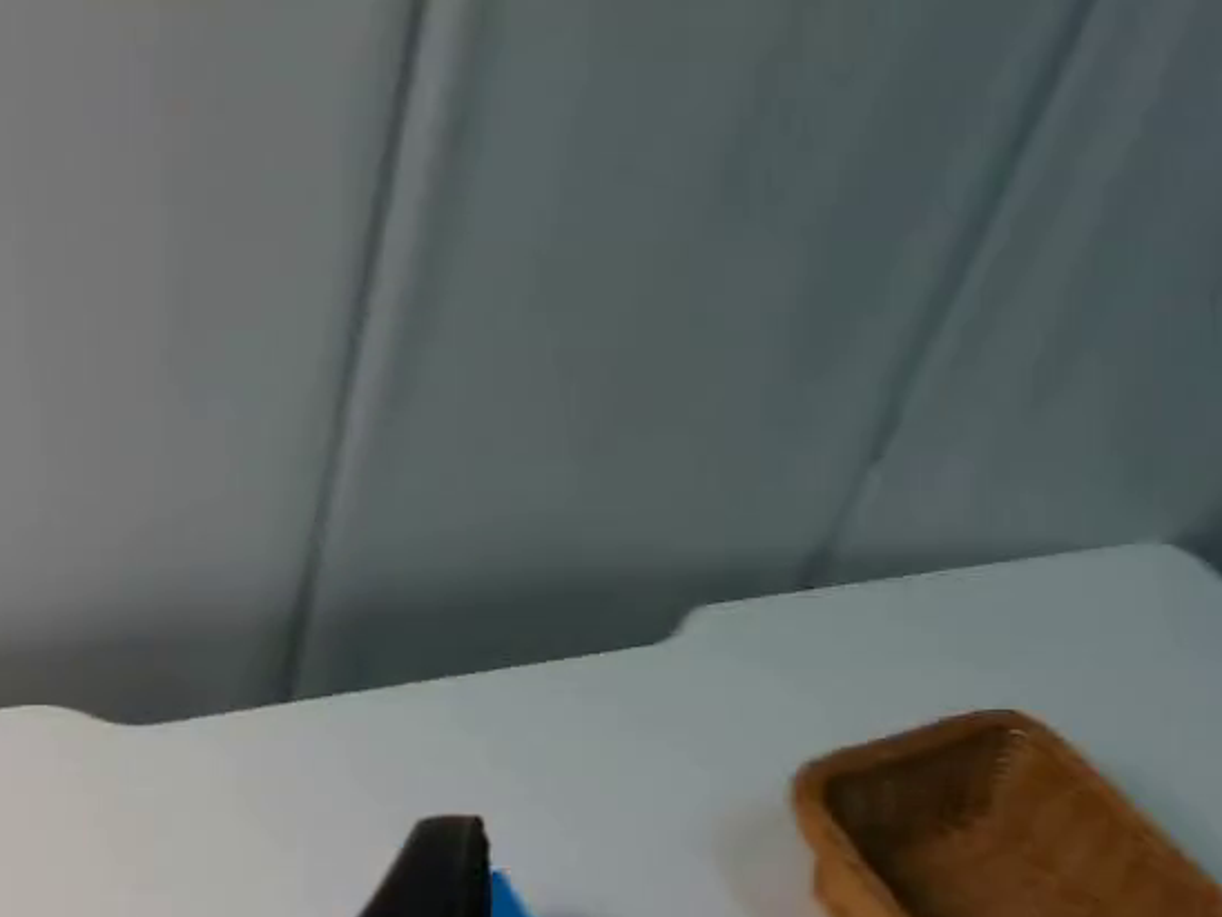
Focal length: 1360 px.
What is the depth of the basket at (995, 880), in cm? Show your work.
True span ~ 20.9 cm
Edge pixels: (817, 869), (1196, 869)
Span in the image = 1196 - 817 = 379 px
Depth = focal length * true span / span in the image = 1360 * 20.9 / 379 = 75.0 cm
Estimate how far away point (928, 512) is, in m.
1.017
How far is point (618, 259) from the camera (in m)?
0.746
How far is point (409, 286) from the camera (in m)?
0.705
